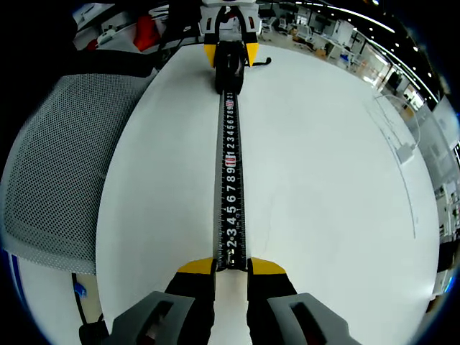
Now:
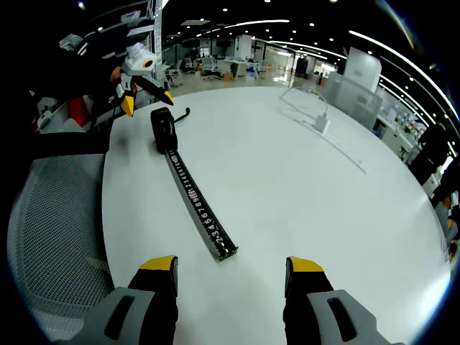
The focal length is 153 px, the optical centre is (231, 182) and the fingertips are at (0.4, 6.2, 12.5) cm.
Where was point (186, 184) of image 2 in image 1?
[229, 142]
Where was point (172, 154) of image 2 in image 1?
[229, 97]
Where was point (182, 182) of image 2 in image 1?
[225, 139]
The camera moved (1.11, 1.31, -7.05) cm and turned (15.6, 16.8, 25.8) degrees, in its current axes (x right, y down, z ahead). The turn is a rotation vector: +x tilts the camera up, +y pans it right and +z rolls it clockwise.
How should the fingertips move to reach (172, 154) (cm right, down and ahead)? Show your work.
Match in image 1: (229, 97)
Lens distortion: too large to triangulate
Estimated depth ≈ 28.6 cm
Right of the camera ≈ -11.9 cm
Down from the camera ≈ -5.8 cm
From the fingertips = (right, down, depth) − fingertips = (-11.9, -5.8, 28.6) − (0.4, 6.2, 12.5) = (-12.3, -12.0, 16.1) cm
Is that point where the fingertips would close? no
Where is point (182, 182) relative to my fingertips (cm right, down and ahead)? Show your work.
Match in image 1: (225, 139)
Lens distortion: too large to triangulate
Estimated depth ≈ 23.5 cm
Right of the camera ≈ -7.8 cm
Down from the camera ≈ 0.0 cm
From the fingertips = (right, down, depth) − fingertips = (-7.8, 0.0, 23.5) − (0.4, 6.2, 12.5) = (-8.2, -6.2, 11.0) cm
Is that point where the fingertips would close? no
